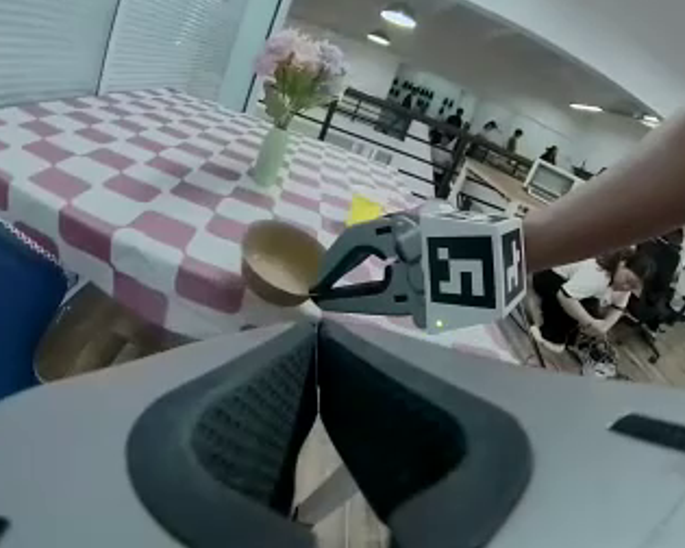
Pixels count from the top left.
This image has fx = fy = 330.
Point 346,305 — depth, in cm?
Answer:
34.0 cm
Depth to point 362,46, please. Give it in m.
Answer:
3.615 m
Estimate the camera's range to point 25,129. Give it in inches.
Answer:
16.3 in
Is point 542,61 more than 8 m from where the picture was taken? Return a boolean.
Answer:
false
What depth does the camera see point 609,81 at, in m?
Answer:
2.684 m
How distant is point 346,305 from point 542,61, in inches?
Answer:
194.1 in
